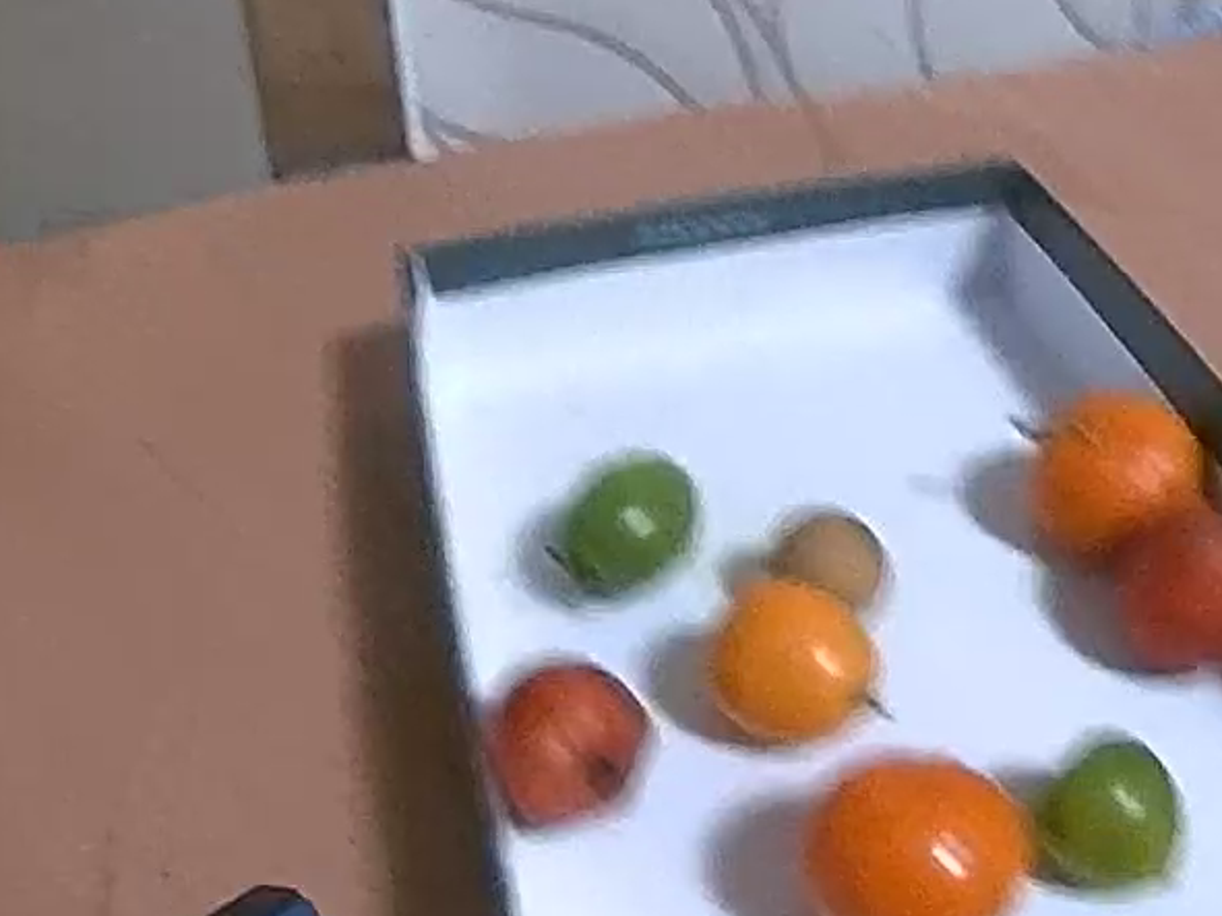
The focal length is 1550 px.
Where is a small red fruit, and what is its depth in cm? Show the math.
Location: (563, 735)
Opposite edges: (493, 770), (644, 710)
Size in the image = sqrt((644 - 493)**2 + (770 - 710)**2) = 162 px
Physical size ~ 3.1 cm
Depth = focal length * physical size / size in the image = 1550 * 3.1 / 162 = 29.7 cm
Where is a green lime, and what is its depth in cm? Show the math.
Location: (631, 522)
Opposite edges: (564, 572), (686, 477)
Size in the image = sqrt((686 - 564)**2 + (572 - 477)**2) = 155 px
Physical size ~ 3.4 cm
Depth = focal length * physical size / size in the image = 1550 * 3.4 / 155 = 34.0 cm
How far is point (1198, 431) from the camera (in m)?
0.35
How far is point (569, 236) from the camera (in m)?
0.40
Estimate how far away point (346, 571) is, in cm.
35.4
